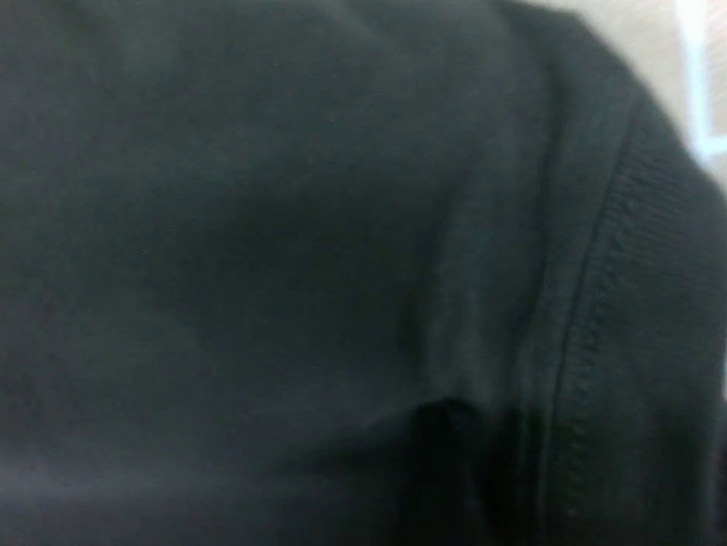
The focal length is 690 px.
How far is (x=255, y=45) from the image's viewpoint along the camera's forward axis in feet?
0.392

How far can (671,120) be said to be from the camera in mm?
115

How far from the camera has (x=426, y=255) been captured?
0.120 metres

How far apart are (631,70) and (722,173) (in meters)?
0.023

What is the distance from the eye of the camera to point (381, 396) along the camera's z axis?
0.122 metres

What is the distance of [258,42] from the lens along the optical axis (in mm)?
119

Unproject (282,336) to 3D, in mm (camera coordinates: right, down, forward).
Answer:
(-14, 11, 122)

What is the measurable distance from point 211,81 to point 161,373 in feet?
0.172

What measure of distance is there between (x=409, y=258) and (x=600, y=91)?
1.63 inches

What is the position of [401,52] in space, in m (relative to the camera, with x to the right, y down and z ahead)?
(0.007, -0.038, 0.120)

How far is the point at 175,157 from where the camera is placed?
12.0 centimetres

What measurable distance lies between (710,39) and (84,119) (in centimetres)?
10.6

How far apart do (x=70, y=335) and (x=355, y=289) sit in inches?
2.06

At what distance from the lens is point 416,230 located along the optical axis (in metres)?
0.120

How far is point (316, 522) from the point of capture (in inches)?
5.07

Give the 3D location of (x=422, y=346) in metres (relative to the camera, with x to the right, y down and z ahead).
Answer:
(0.010, 0.013, 0.120)

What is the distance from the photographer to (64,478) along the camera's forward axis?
12.5 cm

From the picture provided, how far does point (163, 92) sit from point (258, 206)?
2.6 cm
